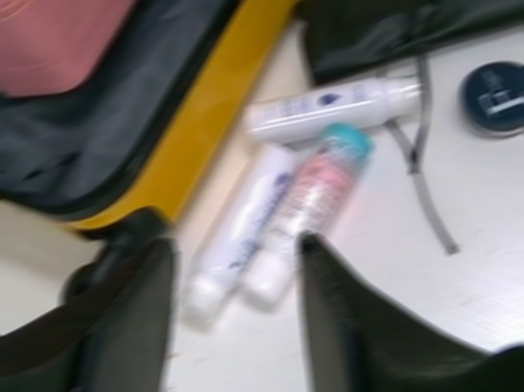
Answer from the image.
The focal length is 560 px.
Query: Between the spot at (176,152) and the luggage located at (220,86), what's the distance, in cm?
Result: ~7.8 cm
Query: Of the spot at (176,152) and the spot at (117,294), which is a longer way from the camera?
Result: the spot at (176,152)
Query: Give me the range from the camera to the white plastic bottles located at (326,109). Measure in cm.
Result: ~49.6 cm
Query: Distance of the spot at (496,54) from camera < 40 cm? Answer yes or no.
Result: no
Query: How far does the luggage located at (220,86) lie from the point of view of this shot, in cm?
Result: ~50.2 cm
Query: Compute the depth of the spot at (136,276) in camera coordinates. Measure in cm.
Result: ~11.3 cm
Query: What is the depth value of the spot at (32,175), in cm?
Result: ~55.8 cm
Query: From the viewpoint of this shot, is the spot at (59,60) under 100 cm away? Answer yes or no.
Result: yes
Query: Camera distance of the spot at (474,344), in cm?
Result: ~41.2 cm
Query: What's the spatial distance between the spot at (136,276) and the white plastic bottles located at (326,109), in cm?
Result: ~40.3 cm
